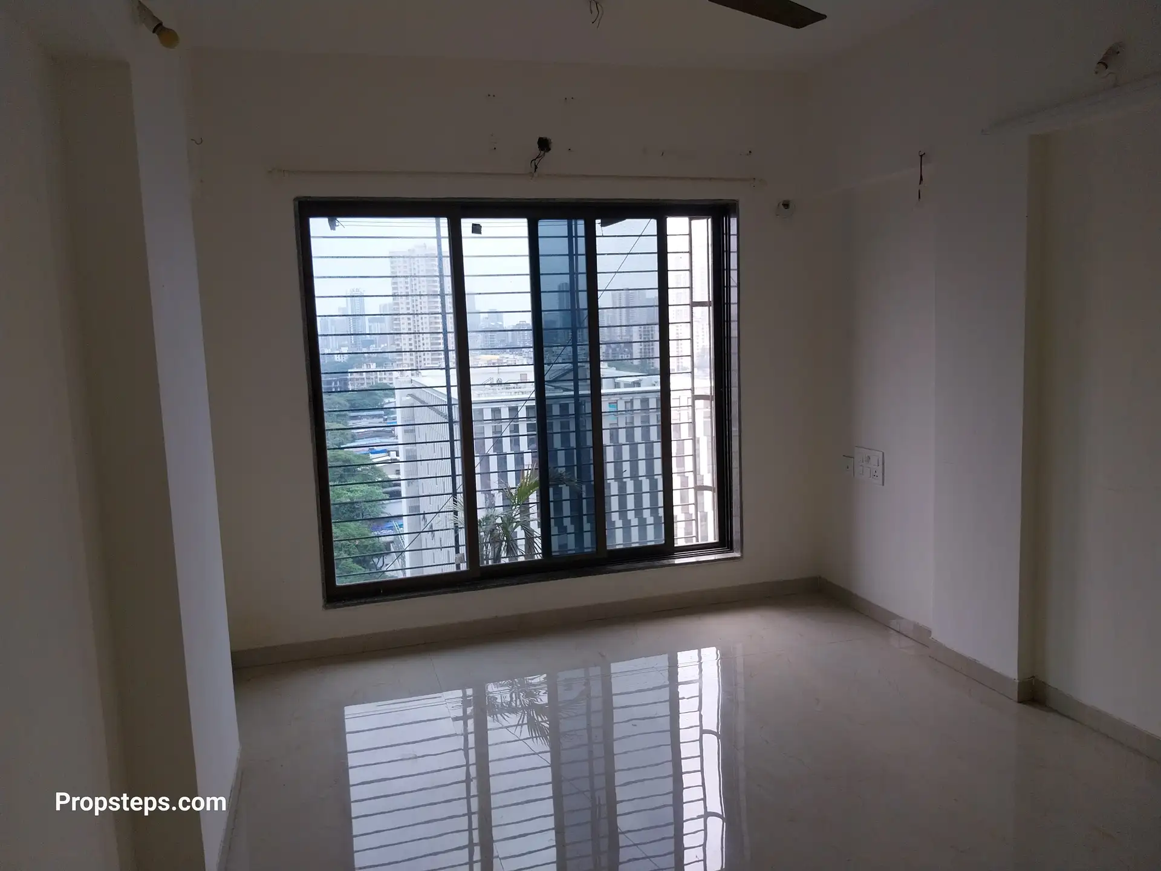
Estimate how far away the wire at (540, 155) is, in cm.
408.8
